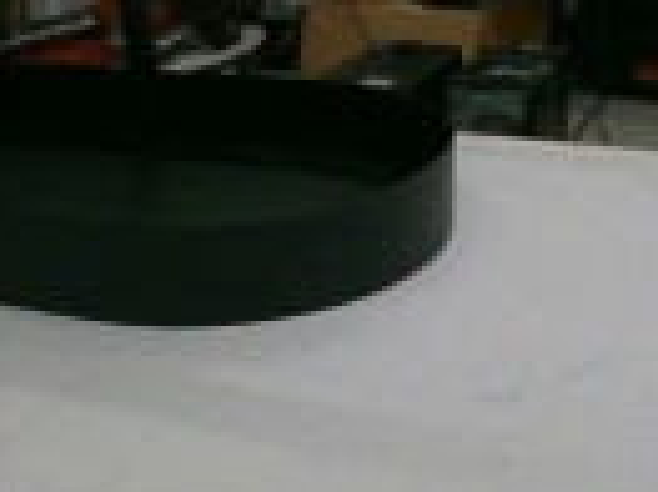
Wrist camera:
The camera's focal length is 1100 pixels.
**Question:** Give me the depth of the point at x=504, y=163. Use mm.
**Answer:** 421 mm

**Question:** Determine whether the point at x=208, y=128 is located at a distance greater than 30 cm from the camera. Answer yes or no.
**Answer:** yes

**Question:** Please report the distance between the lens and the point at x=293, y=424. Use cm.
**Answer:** 25.2 cm

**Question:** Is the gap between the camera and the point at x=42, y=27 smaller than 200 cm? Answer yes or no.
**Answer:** no

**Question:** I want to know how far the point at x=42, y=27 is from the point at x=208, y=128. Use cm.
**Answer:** 276.7 cm

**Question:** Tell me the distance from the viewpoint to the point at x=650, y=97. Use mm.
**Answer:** 2896 mm

